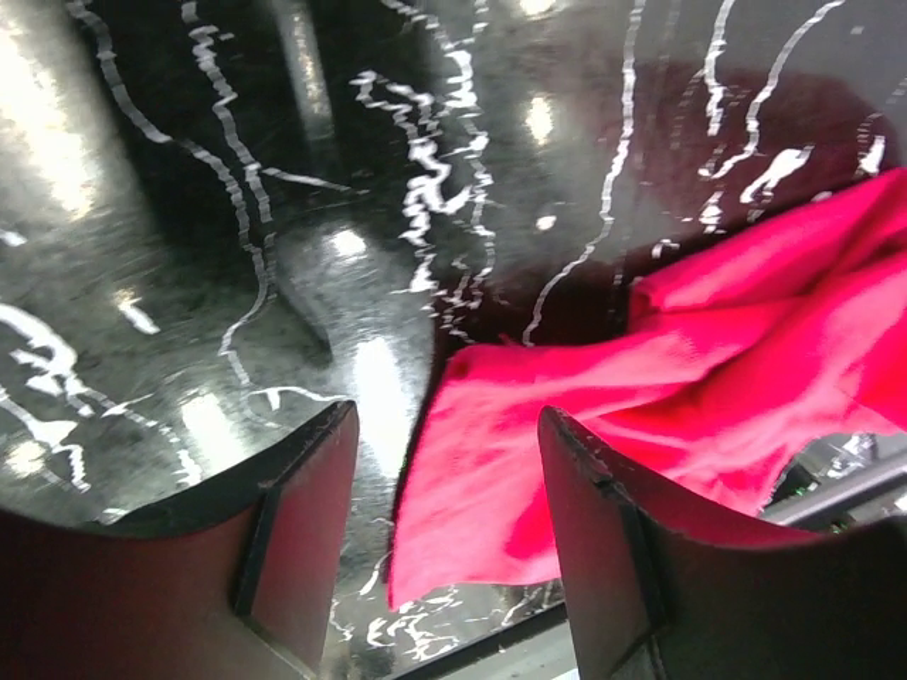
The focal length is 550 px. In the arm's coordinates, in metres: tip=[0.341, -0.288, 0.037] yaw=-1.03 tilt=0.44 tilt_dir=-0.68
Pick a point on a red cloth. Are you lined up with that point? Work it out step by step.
Red cloth: pixel (763, 346)
Going straight down, the gripper lands at: (417, 362)
Offset right in the picture ≈ 0.113 m
Offset up in the picture ≈ -0.008 m, after correcting for the viewing angle (in raw pixels, the point is above the landing spot)
Picture right, in the arm's axes = (cos(yaw), sin(yaw)) = (cos(-1.03), sin(-1.03)) = (0.515, -0.857)
Picture up, in the arm's axes = (-sin(yaw), cos(yaw)) = (0.857, 0.515)
Move = offset right * picture right + offset up * picture up = 0.113 * (0.515, -0.857) + (-0.008) * (0.857, 0.515) = (0.051, -0.101) m
Target = tip + move = (0.341, -0.288) + (0.051, -0.101) = (0.392, -0.389) m
Length of the move = sqrt(0.051^2 + (-0.101)^2) = 0.113 m
Lined up (within 0.02 m)? 0.113 >= 0.02, so no
